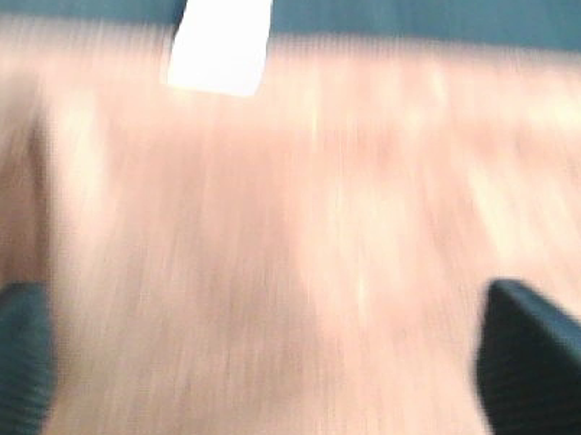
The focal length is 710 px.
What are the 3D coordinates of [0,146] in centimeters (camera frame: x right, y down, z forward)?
(-6.7, -1.6, 16.4)

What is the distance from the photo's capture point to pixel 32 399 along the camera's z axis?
11.1 centimetres

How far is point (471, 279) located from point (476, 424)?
1.75 inches

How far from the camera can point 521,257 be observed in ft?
0.84

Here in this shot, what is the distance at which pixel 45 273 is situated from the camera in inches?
6.39

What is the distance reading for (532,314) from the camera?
0.347 feet

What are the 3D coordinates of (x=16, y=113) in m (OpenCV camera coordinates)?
(-0.066, -0.025, 0.168)

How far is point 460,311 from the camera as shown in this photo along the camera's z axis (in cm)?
23.2

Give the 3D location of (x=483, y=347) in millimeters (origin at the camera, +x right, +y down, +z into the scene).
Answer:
(31, 21, 121)

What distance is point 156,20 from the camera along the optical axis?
0.20 metres

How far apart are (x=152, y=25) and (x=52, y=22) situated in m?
0.03

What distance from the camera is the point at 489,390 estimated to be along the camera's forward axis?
0.392 feet

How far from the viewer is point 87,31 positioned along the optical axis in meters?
0.19

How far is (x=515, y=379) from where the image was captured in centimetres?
10.9

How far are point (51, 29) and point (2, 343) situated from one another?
0.11 meters
